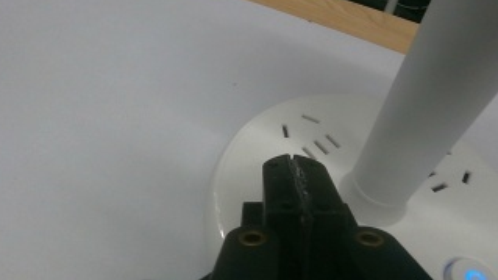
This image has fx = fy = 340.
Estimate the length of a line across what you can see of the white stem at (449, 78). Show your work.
Actual size ≈ 2.3 cm
Edge pixels: (411, 46), (485, 108)
Apparent size = √((485 − 411)² + (108 − 46)²) = 97 px
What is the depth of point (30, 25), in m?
0.220
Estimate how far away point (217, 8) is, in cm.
25.5
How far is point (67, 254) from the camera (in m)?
0.130
